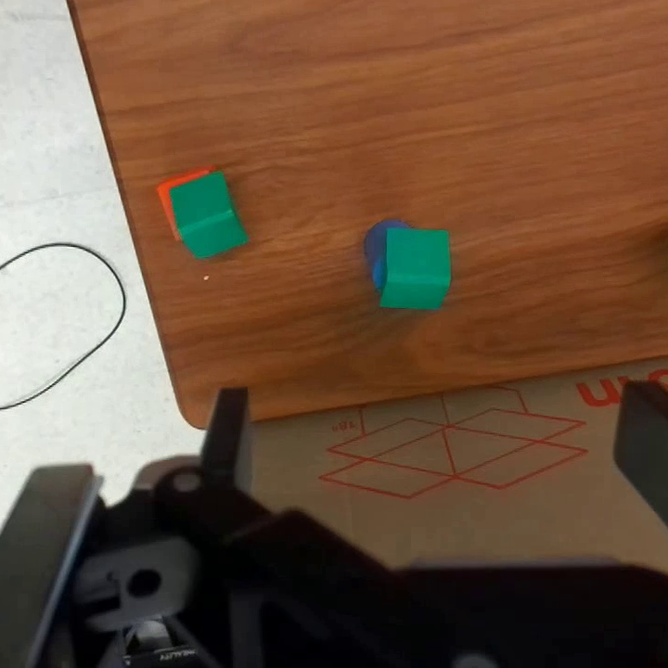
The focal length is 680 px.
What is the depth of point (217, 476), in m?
0.12
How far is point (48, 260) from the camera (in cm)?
120.8
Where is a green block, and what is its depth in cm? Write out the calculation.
Position in the image: (212, 233)
Opposite edges: (192, 180), (220, 252)
Span in pixels = sqrt((220 - 192)^2 + (252 - 180)^2) = 77 px
Actual span: about 4.0 cm
Distance from the camera = focal length * actual span / span in pixels = 680 * 4.0 / 77 = 35.3 cm
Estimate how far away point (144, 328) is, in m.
1.25
